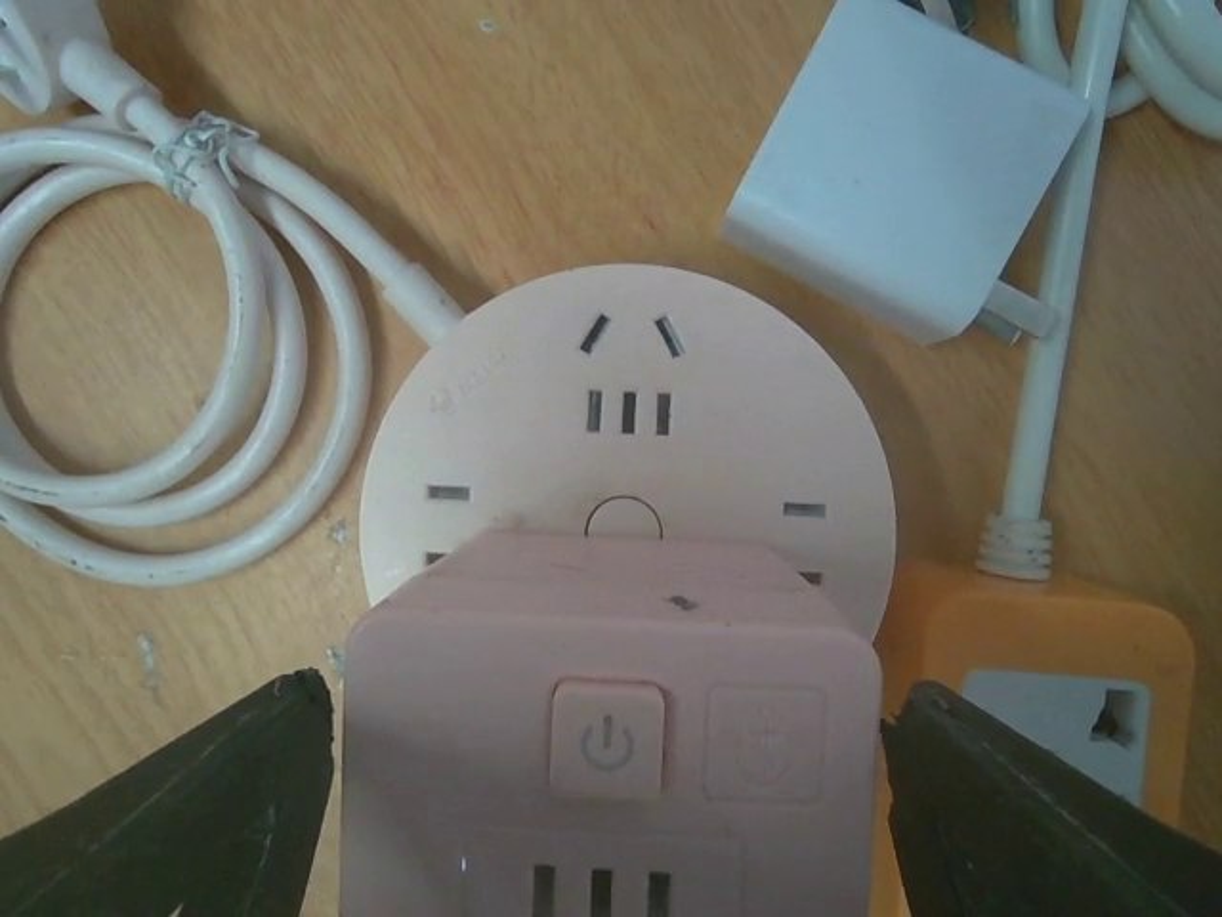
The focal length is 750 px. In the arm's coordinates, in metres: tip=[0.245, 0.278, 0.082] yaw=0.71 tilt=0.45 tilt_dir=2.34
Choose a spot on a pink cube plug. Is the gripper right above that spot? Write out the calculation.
Pink cube plug: pixel (611, 726)
Going straight down, the gripper lands at: (610, 718)
Offset right in the image ≈ 0.001 m
Offset up in the image ≈ 0.006 m
Image right, in the arm's axes = (cos(yaw), sin(yaw)) = (cos(0.71), sin(0.71)) = (0.758, 0.652)
Image up, in the arm's axes = (-sin(yaw), cos(yaw)) = (-0.652, 0.758)
Move = offset right * image right + offset up * image up = 0.001 * (0.758, 0.652) + 0.006 * (-0.652, 0.758) = (-0.003, 0.005) m
Target = tip + move = (0.245, 0.278) + (-0.003, 0.005) = (0.242, 0.283) m
Distance to move = sqrt((-0.003)^2 + 0.005^2) = 0.006 m
Lined up (within 0.02 m)? 0.006 < 0.02, so yes
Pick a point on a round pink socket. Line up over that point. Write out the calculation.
Round pink socket: pixel (631, 365)
Going straight down, the gripper lands at: (610, 718)
Offset right in the image ≈ 0.003 m
Offset up in the image ≈ 0.051 m
Image right, in the arm's axes = (cos(yaw), sin(yaw)) = (cos(0.71), sin(0.71)) = (0.758, 0.652)
Image up, in the arm's axes = (-sin(yaw), cos(yaw)) = (-0.652, 0.758)
Move = offset right * image right + offset up * image up = 0.003 * (0.758, 0.652) + 0.051 * (-0.652, 0.758) = (-0.031, 0.041) m
Target = tip + move = (0.245, 0.278) + (-0.031, 0.041) = (0.214, 0.319) m
Distance to move = sqrt((-0.031)^2 + 0.041^2) = 0.051 m
Already lined up (within 0.02 m)? 0.051 >= 0.02, so no
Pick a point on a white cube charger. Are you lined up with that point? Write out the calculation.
White cube charger: pixel (907, 161)
Going straight down, the gripper lands at: (610, 718)
Offset right in the image ≈ 0.054 m
Offset up in the image ≈ 0.087 m
Image right, in the arm's axes = (cos(yaw), sin(yaw)) = (cos(0.71), sin(0.71)) = (0.758, 0.652)
Image up, in the arm's axes = (-sin(yaw), cos(yaw)) = (-0.652, 0.758)
Move = offset right * image right + offset up * image up = 0.054 * (0.758, 0.652) + 0.087 * (-0.652, 0.758) = (-0.016, 0.101) m
Target = tip + move = (0.245, 0.278) + (-0.016, 0.101) = (0.229, 0.379) m
Distance to move = sqrt((-0.016)^2 + 0.101^2) = 0.102 m
Lined up (within 0.02 m)? 0.102 >= 0.02, so no
